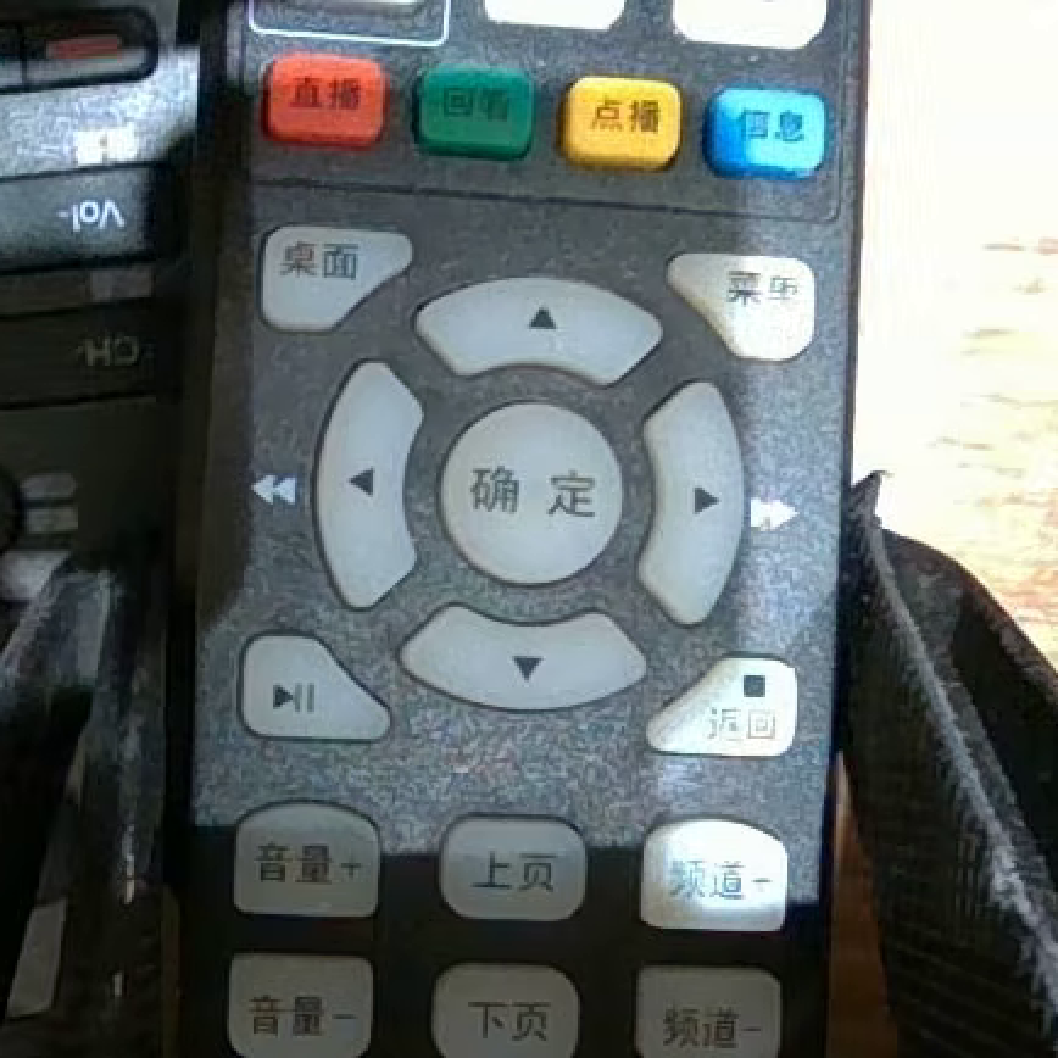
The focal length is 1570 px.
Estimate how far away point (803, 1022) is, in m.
0.091
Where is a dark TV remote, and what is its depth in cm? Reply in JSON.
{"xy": [535, 45], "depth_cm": 8.9}
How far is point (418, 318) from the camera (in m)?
0.088
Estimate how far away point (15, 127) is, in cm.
10.5
